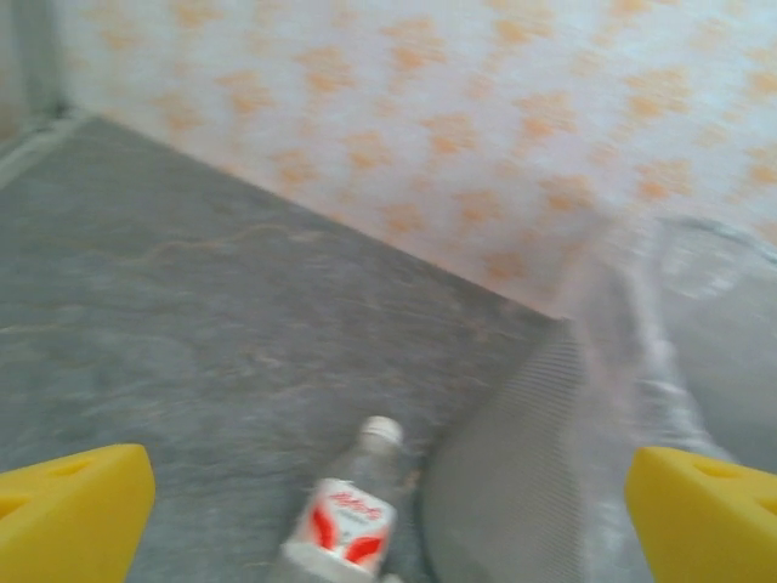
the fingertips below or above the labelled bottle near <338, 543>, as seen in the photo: above
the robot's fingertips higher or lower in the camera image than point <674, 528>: higher
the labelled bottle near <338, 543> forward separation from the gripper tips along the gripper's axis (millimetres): 143
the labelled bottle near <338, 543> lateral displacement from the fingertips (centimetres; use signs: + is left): 3.3
